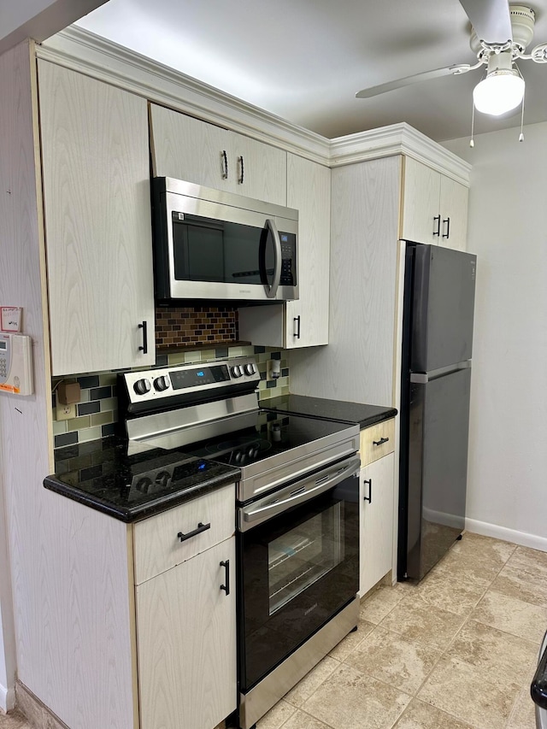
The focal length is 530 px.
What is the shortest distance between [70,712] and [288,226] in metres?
1.99

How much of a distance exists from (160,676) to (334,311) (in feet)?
6.17

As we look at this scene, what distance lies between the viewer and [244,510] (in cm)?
172

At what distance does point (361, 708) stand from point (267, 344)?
1.58 m

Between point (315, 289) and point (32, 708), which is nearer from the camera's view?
point (32, 708)

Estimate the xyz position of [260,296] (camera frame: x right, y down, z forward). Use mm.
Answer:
(-56, -284, 2219)

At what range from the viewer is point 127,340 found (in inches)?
71.4

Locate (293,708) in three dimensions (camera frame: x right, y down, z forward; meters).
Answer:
(0.07, 1.26, 1.94)

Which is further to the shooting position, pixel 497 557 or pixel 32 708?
pixel 497 557

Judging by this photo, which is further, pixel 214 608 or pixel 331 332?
pixel 331 332

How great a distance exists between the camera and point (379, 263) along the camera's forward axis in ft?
8.61

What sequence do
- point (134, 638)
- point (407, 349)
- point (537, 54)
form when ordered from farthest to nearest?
1. point (407, 349)
2. point (537, 54)
3. point (134, 638)

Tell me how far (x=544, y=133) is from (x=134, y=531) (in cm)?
298

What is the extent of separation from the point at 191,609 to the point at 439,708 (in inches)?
42.4

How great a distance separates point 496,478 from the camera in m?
3.29

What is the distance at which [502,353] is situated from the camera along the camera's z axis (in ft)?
10.5

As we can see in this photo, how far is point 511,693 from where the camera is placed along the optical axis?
203cm

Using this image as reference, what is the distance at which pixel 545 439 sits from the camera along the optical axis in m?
3.09

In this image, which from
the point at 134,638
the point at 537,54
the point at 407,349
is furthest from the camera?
the point at 407,349

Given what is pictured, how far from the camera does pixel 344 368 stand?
2.81 meters

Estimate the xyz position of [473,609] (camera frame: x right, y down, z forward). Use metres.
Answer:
(0.97, 1.19, 2.57)

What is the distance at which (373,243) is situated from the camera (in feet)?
8.65

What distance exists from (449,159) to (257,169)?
4.18 feet
